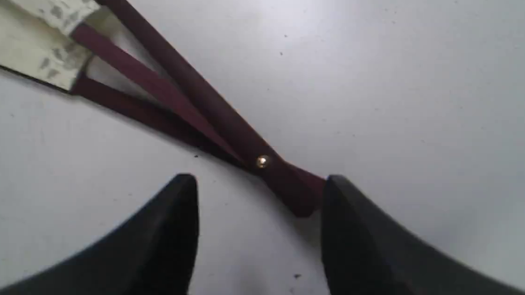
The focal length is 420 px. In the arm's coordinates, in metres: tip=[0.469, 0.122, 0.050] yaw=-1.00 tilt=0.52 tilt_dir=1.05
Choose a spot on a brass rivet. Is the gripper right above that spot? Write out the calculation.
Brass rivet: at (262, 161)
Where the gripper would land: (294, 190)
Error right in the picture ≈ -0.014 m
Error up in the picture ≈ 0.011 m
Picture right, in the arm's axes = (cos(yaw), sin(yaw)) = (cos(-1.00), sin(-1.00)) = (0.540, -0.841)
Picture up, in the arm's axes = (-sin(yaw), cos(yaw)) = (0.841, 0.540)
Move = error right × picture right + error up × picture up = -0.014 × (0.540, -0.841) + 0.011 × (0.841, 0.540) = (0.002, 0.018) m
New position = tip + move = (0.469, 0.122) + (0.002, 0.018) = (0.471, 0.140) m
Distance to move = √(0.002² + 0.018²) = 0.018 m
Lined up (within 0.02 m)? 0.018 < 0.02, so yes
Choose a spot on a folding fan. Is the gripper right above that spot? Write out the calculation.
Folding fan: at (166, 90)
Where the gripper would land: (294, 190)
Error right in the picture ≈ -0.060 m
Error up in the picture ≈ 0.044 m
Picture right, in the arm's axes = (cos(yaw), sin(yaw)) = (cos(-1.00), sin(-1.00)) = (0.540, -0.841)
Picture up, in the arm's axes = (-sin(yaw), cos(yaw)) = (0.841, 0.540)
Move = error right × picture right + error up × picture up = -0.060 × (0.540, -0.841) + 0.044 × (0.841, 0.540) = (0.005, 0.074) m
New position = tip + move = (0.469, 0.122) + (0.005, 0.074) = (0.474, 0.196) m
Distance to move = √(0.005² + 0.074²) = 0.074 m
Lined up (within 0.02 m)? 0.074 ≥ 0.02, so no
